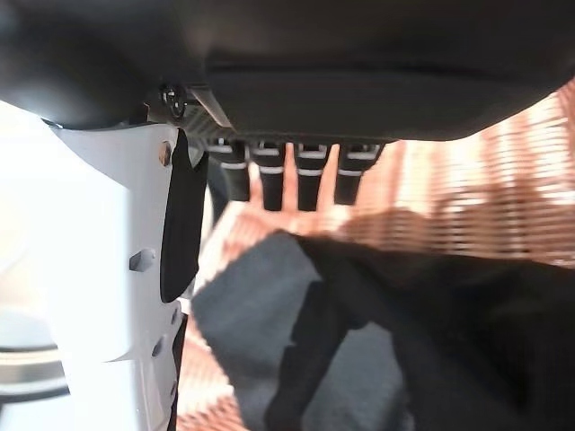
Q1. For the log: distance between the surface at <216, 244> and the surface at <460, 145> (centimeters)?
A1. Best guess: 23.2 centimetres.

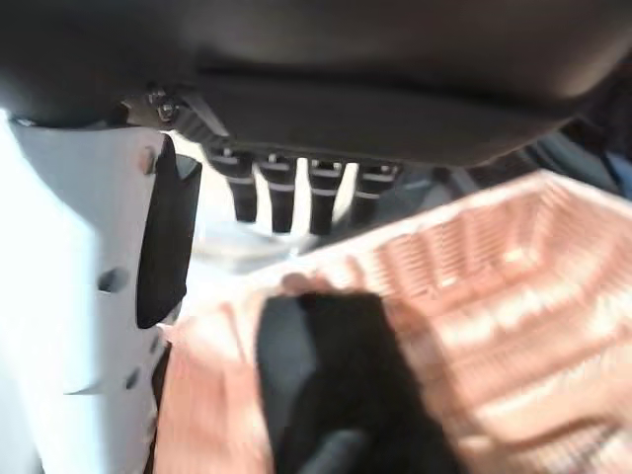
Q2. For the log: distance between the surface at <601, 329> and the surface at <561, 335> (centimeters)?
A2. Best guess: 3.2 centimetres.

